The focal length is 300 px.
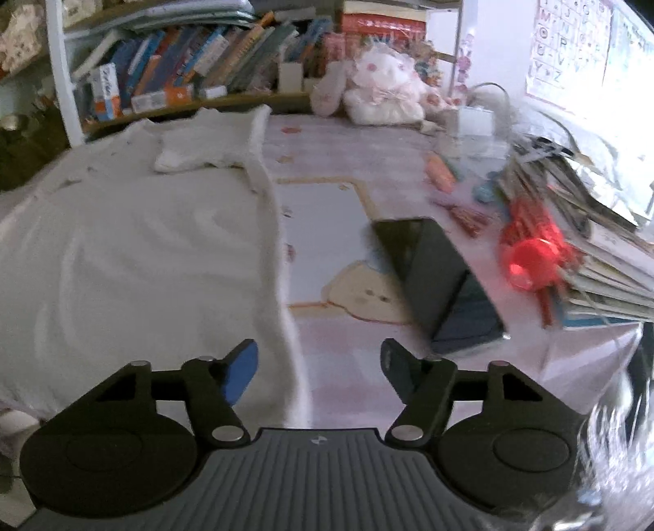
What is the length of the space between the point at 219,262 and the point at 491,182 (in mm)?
390

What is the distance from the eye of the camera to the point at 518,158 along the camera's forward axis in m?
0.34

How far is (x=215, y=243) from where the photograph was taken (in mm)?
271

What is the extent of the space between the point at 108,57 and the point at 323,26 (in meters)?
0.53

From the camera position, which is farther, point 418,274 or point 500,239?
point 500,239

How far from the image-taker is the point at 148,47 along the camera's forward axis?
1.583 feet

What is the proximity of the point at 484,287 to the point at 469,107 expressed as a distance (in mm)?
342

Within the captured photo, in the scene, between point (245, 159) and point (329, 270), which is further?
point (245, 159)

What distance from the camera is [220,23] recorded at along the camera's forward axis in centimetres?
44.9

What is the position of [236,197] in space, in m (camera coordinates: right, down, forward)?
(-0.089, -0.084, 0.328)

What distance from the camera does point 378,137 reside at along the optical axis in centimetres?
48.9

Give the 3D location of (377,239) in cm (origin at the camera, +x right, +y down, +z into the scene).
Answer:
(5.6, -3.1, 27.9)

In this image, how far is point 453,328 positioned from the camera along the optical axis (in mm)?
206

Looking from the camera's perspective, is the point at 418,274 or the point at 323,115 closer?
the point at 418,274

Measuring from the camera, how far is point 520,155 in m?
0.35

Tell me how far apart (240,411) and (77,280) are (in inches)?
8.11

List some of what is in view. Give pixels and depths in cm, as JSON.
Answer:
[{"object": "red toy", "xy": [531, 257], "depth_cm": 22.8}]

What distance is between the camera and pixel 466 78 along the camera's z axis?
1.693ft
